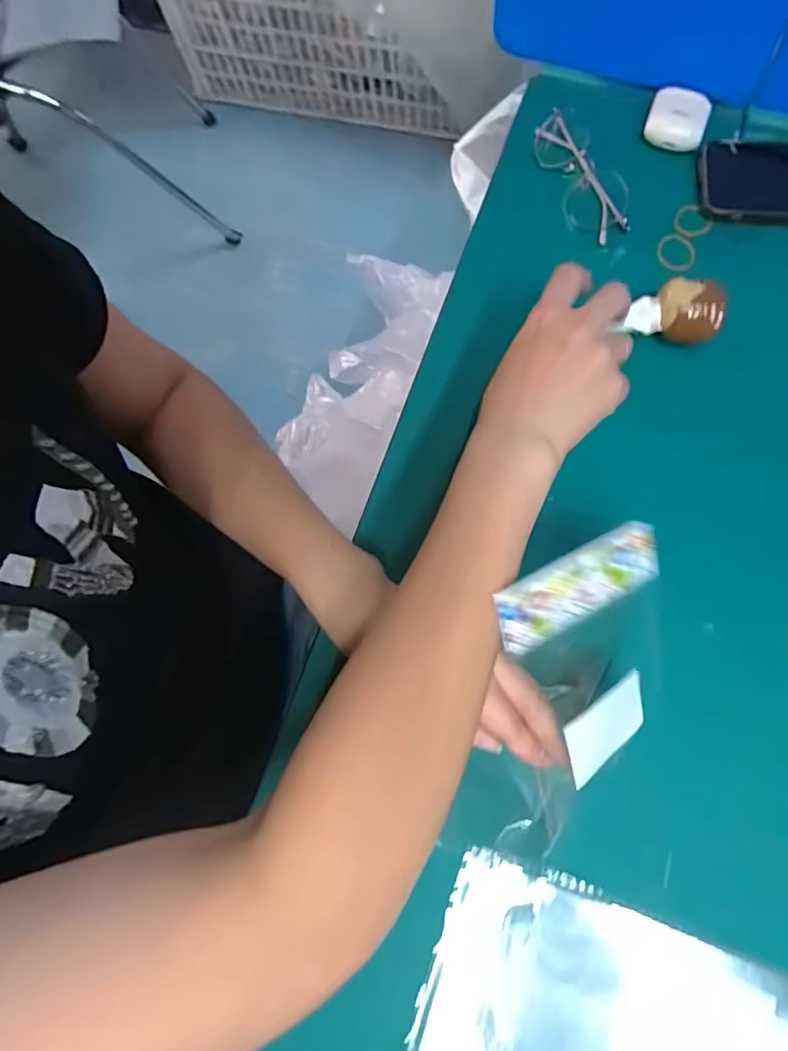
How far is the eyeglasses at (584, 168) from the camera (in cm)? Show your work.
Opposite edges: (550, 115), (624, 232)
Actual size ≈ 11.2 cm
Size in the image = √((624 − 550)² + (232 − 115)²) = 138 px
Focal length ≈ 540 px
Depth = focal length × actual size ÷ size in the image = 540 × 11.2 ÷ 138 = 43.8 cm
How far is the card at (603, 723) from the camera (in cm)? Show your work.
Opposite edges: (636, 670), (577, 789)
Actual size ≈ 7.0 cm
Size in the image = √((636 − 577)² + (789 − 670)²) = 133 px
Depth = focal length × actual size ÷ size in the image = 540 × 7.0 ÷ 133 = 28.4 cm
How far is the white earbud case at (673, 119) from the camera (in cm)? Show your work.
Opposite edges: (686, 88), (666, 151)
Actual size ≈ 5.5 cm
Size in the image = √((686 − 666)² + (151 − 88)²) = 66 px
Depth = focal length × actual size ÷ size in the image = 540 × 5.5 ÷ 66 = 45.0 cm
